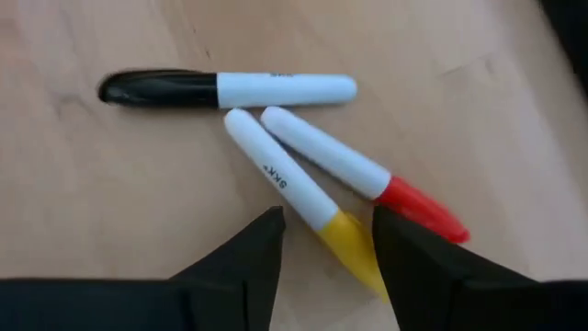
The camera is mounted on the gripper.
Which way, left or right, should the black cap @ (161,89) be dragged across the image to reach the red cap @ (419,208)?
right
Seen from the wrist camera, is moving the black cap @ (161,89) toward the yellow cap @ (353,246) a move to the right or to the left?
right
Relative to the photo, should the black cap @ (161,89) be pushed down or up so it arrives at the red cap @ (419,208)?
down
